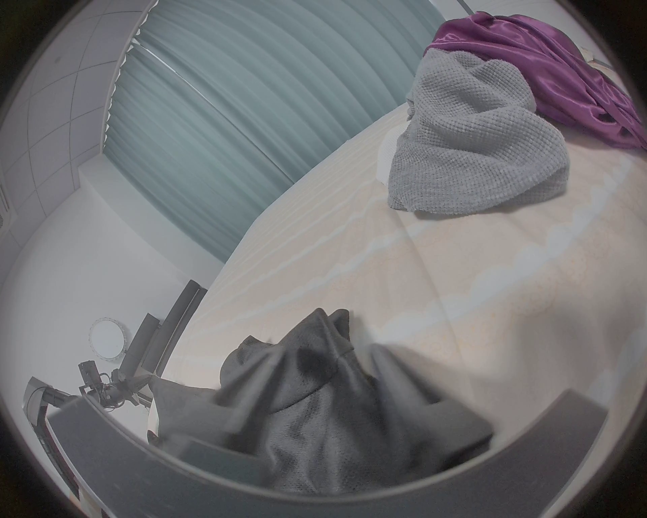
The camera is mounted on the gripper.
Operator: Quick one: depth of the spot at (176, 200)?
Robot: approximately 1.677 m
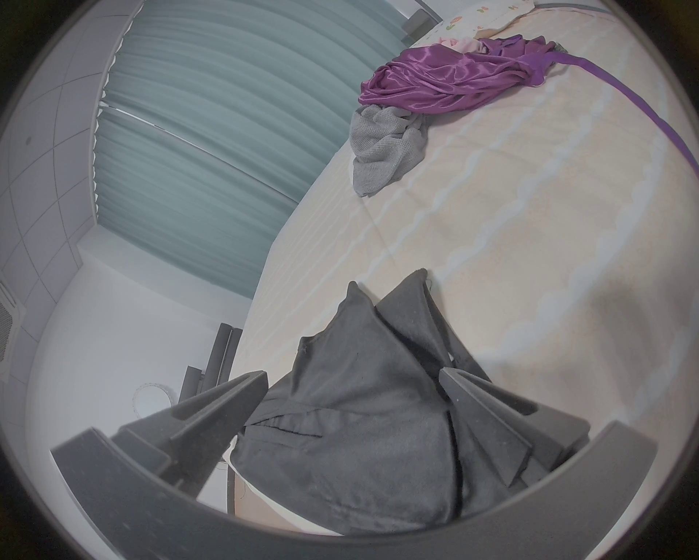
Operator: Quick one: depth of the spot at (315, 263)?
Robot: approximately 0.402 m
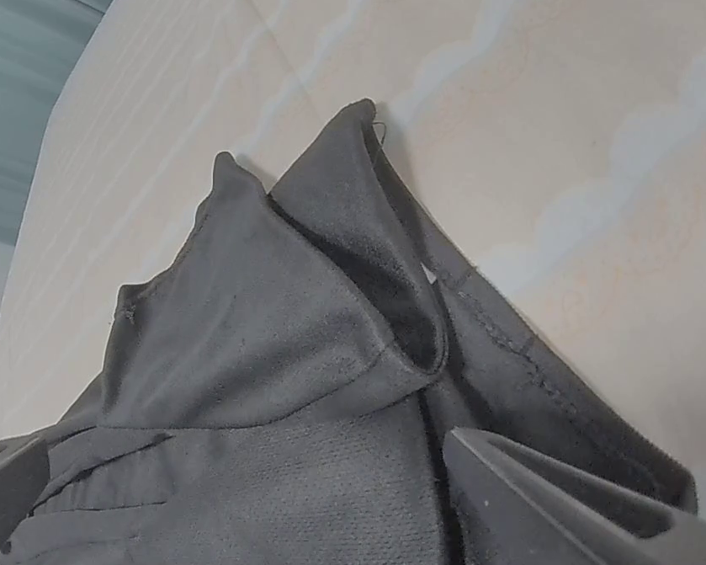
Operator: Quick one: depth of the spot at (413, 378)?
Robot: approximately 0.119 m
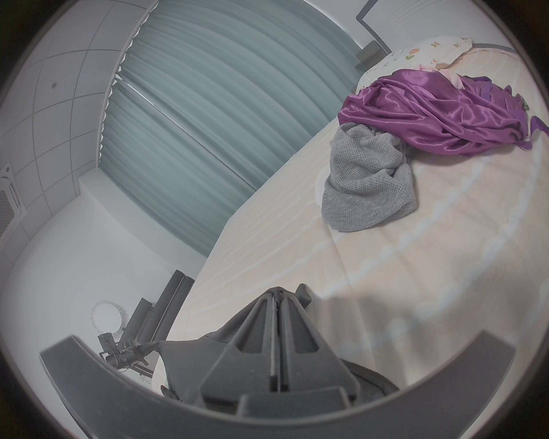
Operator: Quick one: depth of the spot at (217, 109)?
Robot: approximately 1.172 m
